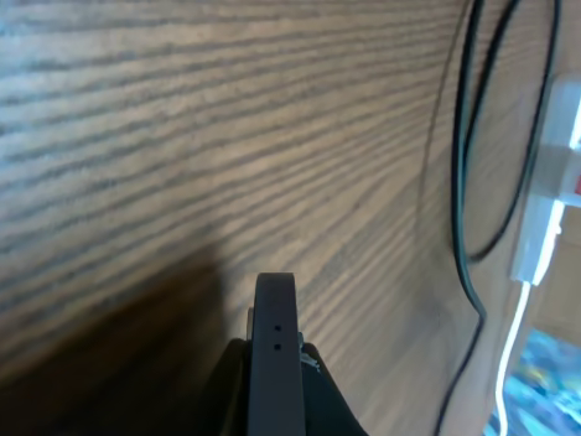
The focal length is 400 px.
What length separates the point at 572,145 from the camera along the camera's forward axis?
35.4 cm

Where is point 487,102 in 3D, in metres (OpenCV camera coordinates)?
(0.110, -0.065, 0.227)

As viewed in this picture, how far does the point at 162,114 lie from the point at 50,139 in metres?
0.021

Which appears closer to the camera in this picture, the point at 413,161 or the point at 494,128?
the point at 413,161

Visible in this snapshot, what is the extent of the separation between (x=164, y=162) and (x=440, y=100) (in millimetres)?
138

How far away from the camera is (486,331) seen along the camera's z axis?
413mm

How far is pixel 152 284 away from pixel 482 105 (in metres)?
0.190

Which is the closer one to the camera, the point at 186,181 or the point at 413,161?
the point at 186,181

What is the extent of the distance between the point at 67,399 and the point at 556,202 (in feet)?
1.390

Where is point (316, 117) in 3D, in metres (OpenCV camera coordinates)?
(0.007, -0.028, 0.113)

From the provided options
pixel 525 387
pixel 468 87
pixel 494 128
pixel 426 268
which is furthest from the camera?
pixel 525 387

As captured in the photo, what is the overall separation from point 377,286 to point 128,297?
0.118m

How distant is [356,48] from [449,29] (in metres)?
0.069

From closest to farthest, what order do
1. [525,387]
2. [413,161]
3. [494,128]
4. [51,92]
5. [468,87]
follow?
1. [51,92]
2. [413,161]
3. [468,87]
4. [494,128]
5. [525,387]

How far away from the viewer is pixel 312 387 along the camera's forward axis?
70 mm

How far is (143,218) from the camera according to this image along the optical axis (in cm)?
7.9

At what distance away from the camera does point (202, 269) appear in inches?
3.74

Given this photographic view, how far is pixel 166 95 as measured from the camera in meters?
0.077

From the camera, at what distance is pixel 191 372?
0.331 feet

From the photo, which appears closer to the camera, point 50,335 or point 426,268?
point 50,335

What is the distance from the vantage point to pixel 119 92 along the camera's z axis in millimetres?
69

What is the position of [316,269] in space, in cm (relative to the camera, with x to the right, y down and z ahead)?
(0.8, 1.7, 13.4)

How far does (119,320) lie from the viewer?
0.081 m
